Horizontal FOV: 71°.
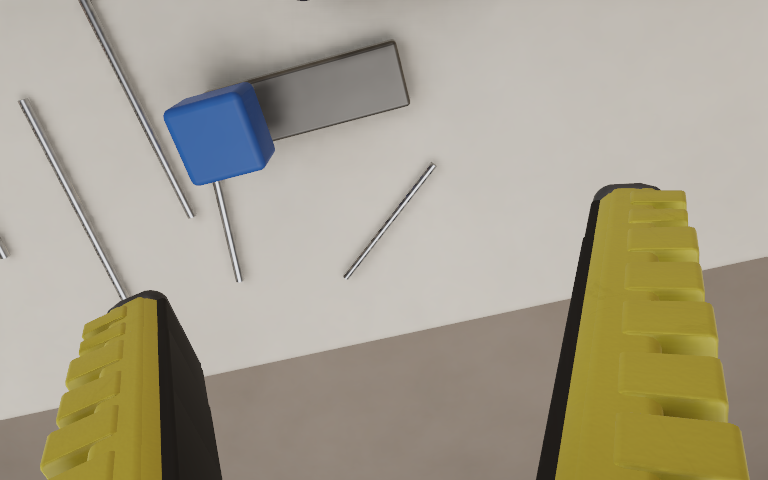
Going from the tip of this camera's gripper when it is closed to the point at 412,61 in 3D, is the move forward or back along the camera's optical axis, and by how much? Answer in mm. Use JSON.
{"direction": "forward", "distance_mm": 235}

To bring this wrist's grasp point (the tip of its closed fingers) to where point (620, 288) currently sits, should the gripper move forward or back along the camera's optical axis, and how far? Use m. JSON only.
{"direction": "back", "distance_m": 0.050}

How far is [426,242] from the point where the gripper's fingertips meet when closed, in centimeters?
30.0

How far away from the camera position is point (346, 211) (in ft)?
1.40

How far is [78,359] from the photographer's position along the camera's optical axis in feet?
0.38

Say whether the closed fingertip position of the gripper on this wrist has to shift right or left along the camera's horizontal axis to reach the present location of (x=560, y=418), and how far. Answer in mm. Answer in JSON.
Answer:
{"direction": "right", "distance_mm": 24}

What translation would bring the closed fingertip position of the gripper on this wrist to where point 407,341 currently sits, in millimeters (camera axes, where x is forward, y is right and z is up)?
(1251, 61, -250)

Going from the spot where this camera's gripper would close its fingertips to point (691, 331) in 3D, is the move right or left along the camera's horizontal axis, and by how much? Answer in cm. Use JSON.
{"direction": "right", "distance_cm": 4.5}

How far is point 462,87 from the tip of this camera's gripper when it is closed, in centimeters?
27.7

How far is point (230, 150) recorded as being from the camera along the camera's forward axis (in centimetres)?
32.7

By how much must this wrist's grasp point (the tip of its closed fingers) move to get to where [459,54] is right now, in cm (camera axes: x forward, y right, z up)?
(23.3, 5.3, 14.1)

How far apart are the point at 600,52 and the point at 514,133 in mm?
78

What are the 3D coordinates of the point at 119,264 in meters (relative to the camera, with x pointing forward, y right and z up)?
(0.447, -0.219, -0.020)

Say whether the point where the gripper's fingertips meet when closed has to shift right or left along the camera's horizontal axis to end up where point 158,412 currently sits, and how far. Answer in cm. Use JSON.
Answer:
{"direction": "left", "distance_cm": 3.9}

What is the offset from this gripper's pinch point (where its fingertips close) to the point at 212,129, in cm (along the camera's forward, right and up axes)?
(18.2, -10.2, 7.8)

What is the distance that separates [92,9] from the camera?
1.169ft

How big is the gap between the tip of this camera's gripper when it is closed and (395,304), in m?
0.33

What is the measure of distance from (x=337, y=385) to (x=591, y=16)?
1.25 metres

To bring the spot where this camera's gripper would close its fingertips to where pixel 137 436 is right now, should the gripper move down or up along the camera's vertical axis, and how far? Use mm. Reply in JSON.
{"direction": "down", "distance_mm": 20}

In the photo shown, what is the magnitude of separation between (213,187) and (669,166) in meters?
0.35
